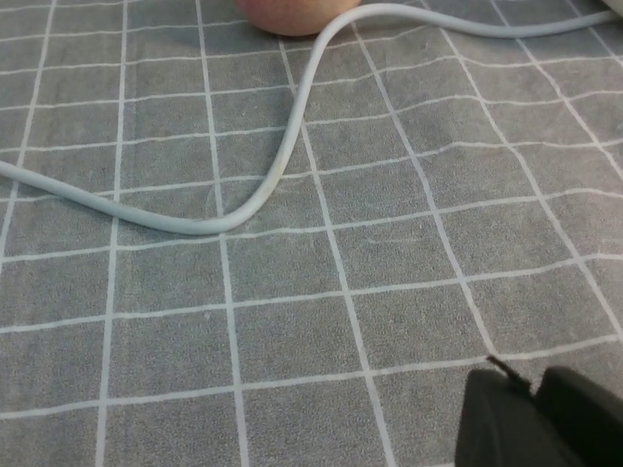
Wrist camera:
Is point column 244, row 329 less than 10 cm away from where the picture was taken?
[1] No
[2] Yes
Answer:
1
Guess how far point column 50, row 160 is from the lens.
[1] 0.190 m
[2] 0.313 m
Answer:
2
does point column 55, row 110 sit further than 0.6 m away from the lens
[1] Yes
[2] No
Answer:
2
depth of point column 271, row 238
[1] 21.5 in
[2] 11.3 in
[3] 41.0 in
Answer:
2
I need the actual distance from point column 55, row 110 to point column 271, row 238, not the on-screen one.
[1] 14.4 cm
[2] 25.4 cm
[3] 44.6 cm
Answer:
1
